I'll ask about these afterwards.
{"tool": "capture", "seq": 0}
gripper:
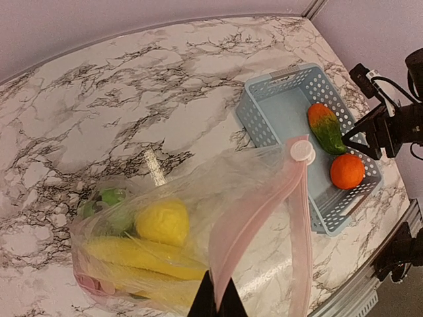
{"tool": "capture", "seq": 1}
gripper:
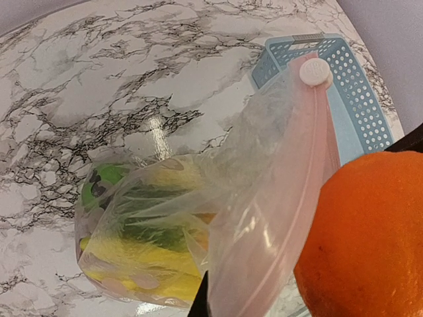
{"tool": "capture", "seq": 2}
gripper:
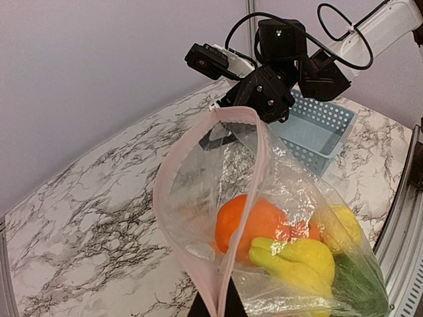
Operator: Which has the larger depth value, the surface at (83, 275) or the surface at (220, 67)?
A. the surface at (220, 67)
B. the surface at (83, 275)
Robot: B
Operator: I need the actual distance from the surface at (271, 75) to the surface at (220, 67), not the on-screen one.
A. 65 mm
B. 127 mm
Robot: A
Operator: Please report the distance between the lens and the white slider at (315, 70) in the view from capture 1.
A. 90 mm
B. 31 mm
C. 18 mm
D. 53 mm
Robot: A
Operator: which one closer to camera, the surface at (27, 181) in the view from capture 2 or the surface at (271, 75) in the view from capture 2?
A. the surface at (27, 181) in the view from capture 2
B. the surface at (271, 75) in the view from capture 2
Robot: B
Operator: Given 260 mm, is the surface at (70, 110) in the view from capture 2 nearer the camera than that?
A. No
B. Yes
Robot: A
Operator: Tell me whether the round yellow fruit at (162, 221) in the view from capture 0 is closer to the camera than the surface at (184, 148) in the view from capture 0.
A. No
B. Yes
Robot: B
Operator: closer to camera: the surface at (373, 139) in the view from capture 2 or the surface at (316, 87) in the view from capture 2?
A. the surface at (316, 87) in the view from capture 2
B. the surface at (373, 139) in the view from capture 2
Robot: A
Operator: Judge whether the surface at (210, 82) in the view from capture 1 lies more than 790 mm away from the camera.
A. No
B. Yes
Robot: A
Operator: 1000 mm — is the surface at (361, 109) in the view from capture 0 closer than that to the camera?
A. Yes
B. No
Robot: A
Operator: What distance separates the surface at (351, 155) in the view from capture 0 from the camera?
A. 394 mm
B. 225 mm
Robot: A
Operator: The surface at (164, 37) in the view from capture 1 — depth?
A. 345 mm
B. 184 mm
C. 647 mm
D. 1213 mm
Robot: A
